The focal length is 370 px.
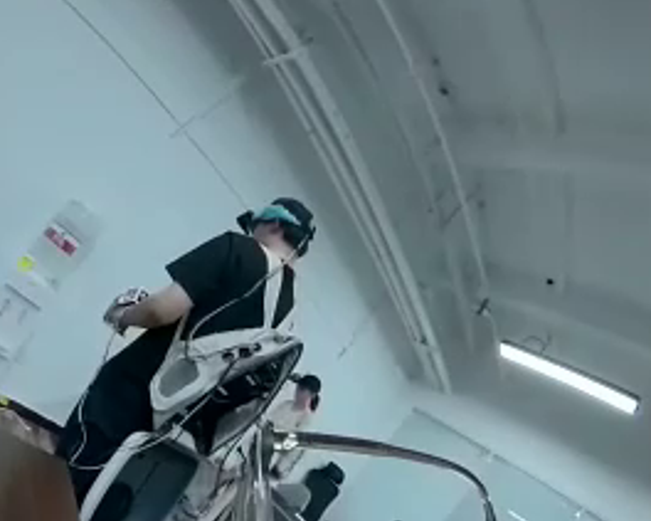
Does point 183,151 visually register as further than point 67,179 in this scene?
Yes

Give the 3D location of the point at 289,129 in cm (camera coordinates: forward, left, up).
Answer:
(297.0, 24.9, 100.3)

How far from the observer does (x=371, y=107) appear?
3136mm

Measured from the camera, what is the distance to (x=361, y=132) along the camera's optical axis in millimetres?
3119

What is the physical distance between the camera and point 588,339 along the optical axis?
3397 millimetres

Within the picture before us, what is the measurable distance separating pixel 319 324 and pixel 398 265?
2.855 feet

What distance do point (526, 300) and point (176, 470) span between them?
3625 millimetres

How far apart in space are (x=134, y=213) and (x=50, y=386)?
1.197m

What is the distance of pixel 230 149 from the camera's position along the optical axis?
263.7 centimetres

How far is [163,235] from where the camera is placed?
2325mm

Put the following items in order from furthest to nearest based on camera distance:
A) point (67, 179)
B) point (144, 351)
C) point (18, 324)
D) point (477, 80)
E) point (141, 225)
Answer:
1. point (477, 80)
2. point (141, 225)
3. point (67, 179)
4. point (18, 324)
5. point (144, 351)

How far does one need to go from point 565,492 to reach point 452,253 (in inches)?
100.49

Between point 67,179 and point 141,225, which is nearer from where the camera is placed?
point 67,179

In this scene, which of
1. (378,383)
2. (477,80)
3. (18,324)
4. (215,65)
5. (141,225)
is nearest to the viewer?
(18,324)

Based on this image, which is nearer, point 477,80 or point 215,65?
point 215,65

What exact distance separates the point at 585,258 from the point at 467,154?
4.401ft

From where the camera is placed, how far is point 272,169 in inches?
114.07

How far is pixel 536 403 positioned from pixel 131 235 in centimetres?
421.9

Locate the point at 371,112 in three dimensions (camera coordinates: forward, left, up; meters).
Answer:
(3.154, -0.375, 1.189)

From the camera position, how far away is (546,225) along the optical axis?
10.718 ft

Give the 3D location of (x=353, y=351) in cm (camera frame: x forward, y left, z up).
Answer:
(379.8, -30.7, -91.2)

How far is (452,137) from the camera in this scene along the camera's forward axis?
3262 millimetres

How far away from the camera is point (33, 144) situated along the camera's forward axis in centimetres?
173.9
